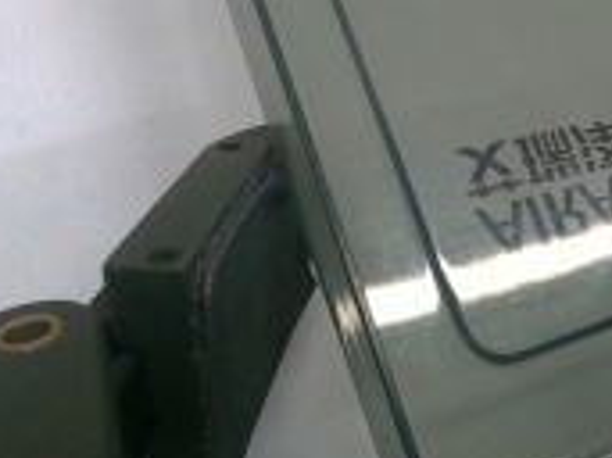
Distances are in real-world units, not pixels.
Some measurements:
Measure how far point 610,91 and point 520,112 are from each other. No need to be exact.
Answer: About 2 centimeters.
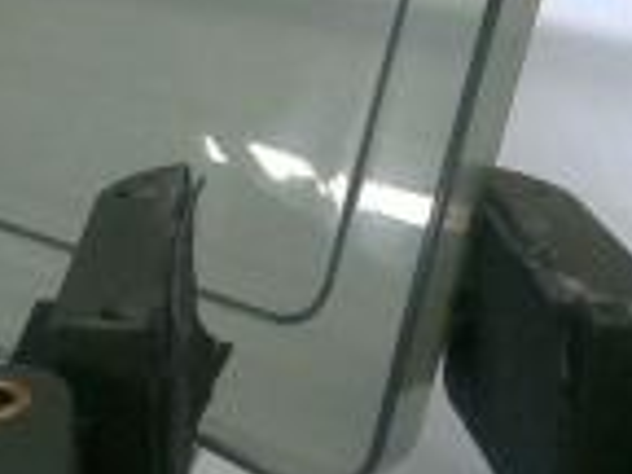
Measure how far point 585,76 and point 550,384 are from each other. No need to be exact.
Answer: About 9 centimeters.
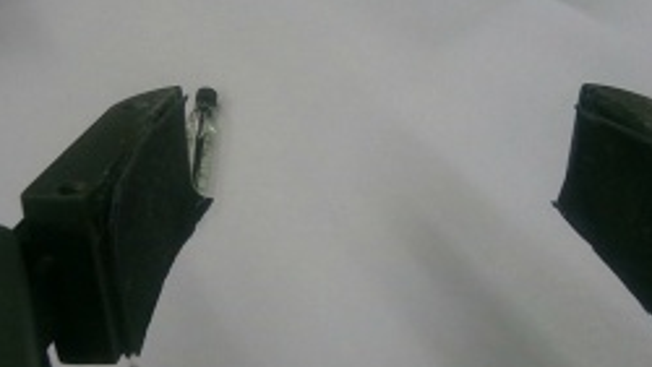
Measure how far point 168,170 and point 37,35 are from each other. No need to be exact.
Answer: About 23 centimeters.
